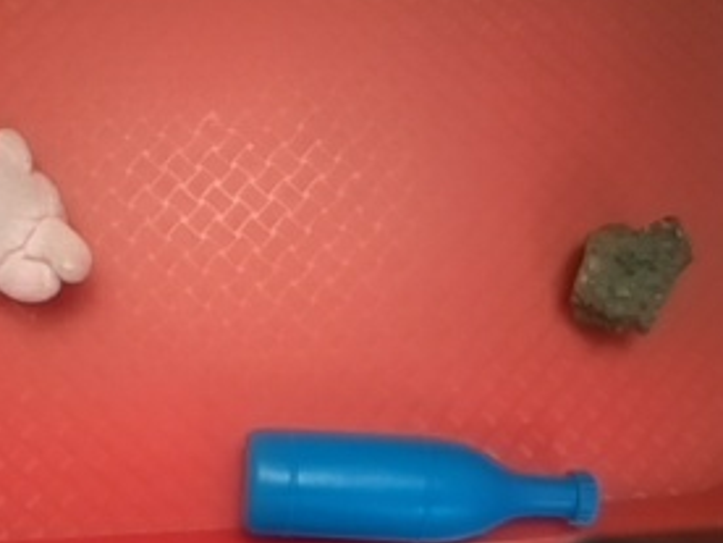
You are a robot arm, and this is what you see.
Q1. So which is further, the spot at pixel (252, 497) or the spot at pixel (509, 384)?
A1. spot at pixel (509, 384)

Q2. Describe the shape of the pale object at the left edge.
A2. Lumpy, with rounded lobes

Q3. How far into the scene is the bottle at (404, 486), counting from the camera (inches)? Just the number.
A3. 10

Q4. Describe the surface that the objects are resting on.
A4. It is a red surface with a faint woven or crosshatched texture.

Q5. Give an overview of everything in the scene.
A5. A blue bottle lies on its side near the bottom of a red textured surface. A rough, dark greenish-grey chunk sits on the right, and a pale pinkish-white lumpy object is partly cut off at the left edge.

